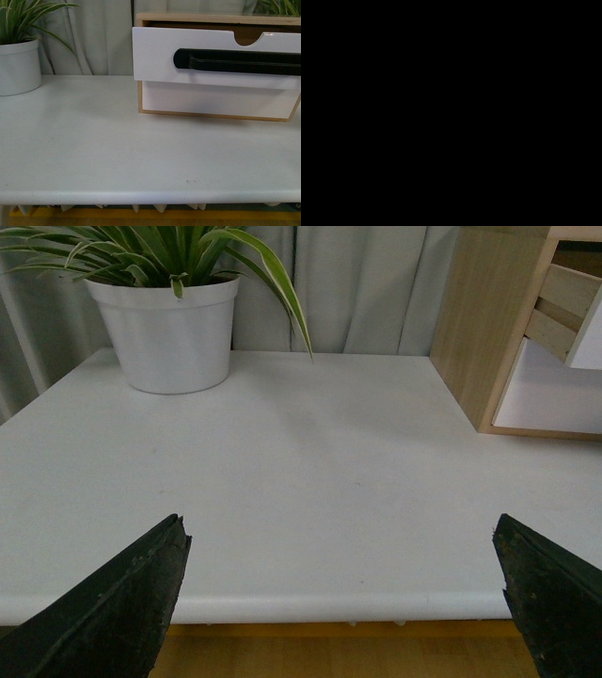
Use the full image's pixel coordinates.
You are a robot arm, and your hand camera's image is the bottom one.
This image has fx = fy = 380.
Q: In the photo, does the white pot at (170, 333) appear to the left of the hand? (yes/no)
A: Yes.
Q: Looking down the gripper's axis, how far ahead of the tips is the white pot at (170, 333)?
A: Estimated 36.4cm.
